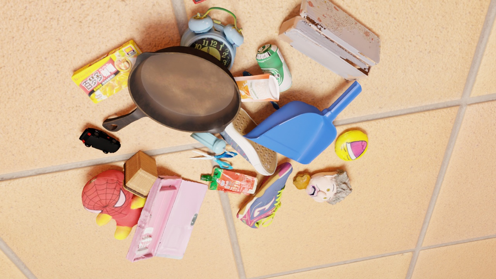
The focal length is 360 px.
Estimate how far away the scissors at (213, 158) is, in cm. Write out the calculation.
Edge pixels: (190, 157), (232, 168)
Real span parallel to the image plane ≈ 11.2 cm
Span in the image = sqrt((232 - 190)^2 + (168 - 157)^2) = 43 px
Depth = focal length * real span / span in the image = 360 * 11.2 / 43 = 93.8 cm
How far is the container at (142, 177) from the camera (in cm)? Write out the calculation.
Edge pixels: (140, 150), (140, 196)
Real span parallel to the image plane ≈ 11.4 cm
Span in the image = 196 - 150 = 46 px
Depth = focal length * real span / span in the image = 360 * 11.4 / 46 = 89.2 cm
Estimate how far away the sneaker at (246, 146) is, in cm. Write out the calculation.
Edge pixels: (229, 124), (275, 170)
Real span parallel to the image plane ≈ 16.3 cm
Span in the image = sqrt((275 - 229)^2 + (170 - 124)^2) = 65 px
Depth = focal length * real span / span in the image = 360 * 16.3 / 65 = 90.3 cm
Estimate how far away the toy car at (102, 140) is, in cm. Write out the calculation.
Edge pixels: (81, 133), (119, 147)
Real span parallel to the image plane ≈ 9.6 cm
Span in the image = sqrt((119 - 81)^2 + (147 - 133)^2) = 40 px
Depth = focal length * real span / span in the image = 360 * 9.6 / 40 = 86.4 cm
